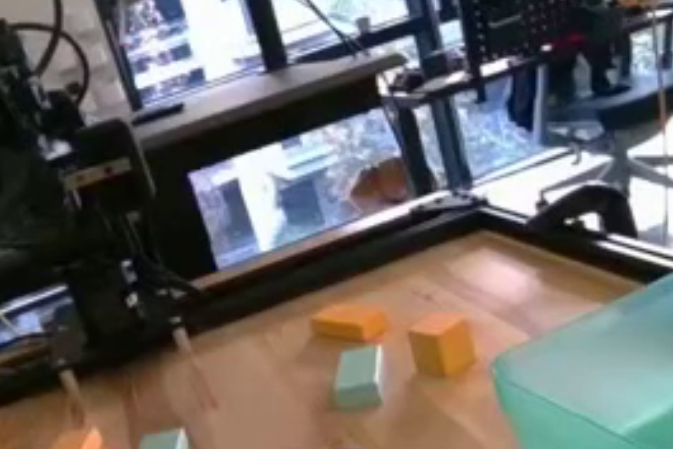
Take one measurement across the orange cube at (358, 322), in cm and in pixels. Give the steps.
Real size ≈ 5.9 cm
Endpoints: (313, 316), (383, 326)
Size in pixels = √((383 − 313)² + (326 − 316)²) = 71 px
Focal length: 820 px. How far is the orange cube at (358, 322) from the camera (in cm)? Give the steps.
Distance = focal length × real size ÷ size in pixels = 820 × 5.9 ÷ 71 = 68.1 cm
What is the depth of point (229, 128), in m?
1.122
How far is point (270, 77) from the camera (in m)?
1.379
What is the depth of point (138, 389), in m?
0.680
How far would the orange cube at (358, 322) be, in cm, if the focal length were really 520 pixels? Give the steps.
Distance = focal length × real size ÷ size in pixels = 520 × 5.9 ÷ 71 = 43.2 cm
